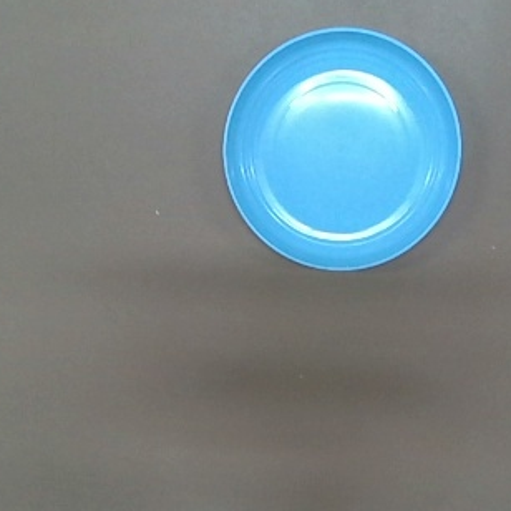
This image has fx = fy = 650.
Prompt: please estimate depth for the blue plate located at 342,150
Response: ~55 centimeters.

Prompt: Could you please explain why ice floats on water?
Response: Ice floats because water expands as it freezes, making ice less dense than liquid water.

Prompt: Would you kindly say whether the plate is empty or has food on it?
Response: It is empty

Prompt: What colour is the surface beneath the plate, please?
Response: The surface is a dull brownish grey.

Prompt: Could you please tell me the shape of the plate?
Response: Round, like a circle

